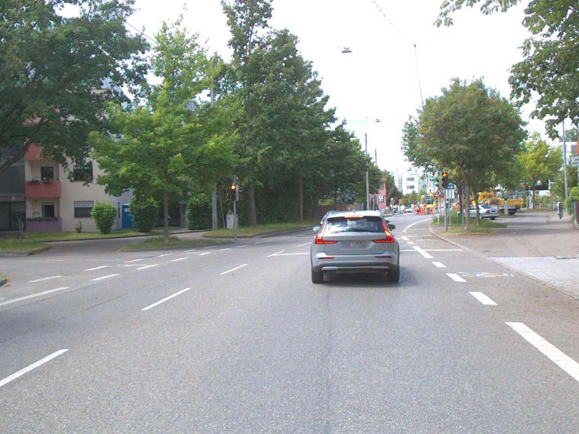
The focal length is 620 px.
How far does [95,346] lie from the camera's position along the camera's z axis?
7612 millimetres

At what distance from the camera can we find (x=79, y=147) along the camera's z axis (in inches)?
1435

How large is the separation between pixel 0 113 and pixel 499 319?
3014 centimetres

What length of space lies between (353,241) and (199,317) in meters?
4.02

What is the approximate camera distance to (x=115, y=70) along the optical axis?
3362 centimetres

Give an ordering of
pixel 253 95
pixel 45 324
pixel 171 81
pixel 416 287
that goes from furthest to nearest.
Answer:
pixel 253 95 > pixel 171 81 > pixel 416 287 > pixel 45 324

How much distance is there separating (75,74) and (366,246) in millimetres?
27866

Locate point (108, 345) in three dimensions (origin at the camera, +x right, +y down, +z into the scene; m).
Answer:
(-2.14, 1.46, 7.46)

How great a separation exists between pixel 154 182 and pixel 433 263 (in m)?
17.1

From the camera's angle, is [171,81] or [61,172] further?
[61,172]

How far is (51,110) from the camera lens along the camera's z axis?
30.2 meters

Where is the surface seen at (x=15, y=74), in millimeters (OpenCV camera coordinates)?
(-13868, -6897, 31917)

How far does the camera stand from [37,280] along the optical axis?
1757cm

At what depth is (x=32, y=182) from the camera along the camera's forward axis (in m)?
48.5

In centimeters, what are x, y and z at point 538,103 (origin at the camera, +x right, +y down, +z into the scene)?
(428, -186, 1038)

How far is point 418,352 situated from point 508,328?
6.72 ft

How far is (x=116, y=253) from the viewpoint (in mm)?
29161

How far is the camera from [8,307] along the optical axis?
39.2 ft

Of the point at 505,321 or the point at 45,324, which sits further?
the point at 45,324

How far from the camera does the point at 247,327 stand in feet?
27.3

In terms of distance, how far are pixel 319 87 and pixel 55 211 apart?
24202mm

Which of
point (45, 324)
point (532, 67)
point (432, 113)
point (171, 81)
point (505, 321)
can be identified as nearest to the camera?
point (505, 321)

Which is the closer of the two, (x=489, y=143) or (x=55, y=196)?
(x=489, y=143)
